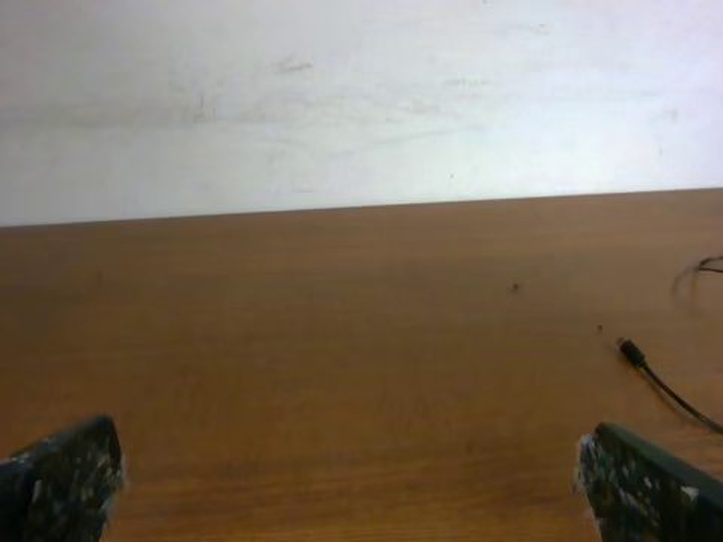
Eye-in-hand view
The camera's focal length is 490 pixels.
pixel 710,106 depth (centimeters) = 58
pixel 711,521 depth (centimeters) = 6
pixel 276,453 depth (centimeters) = 30
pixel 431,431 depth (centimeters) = 31
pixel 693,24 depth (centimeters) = 54
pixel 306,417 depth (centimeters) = 32
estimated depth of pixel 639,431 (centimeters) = 30
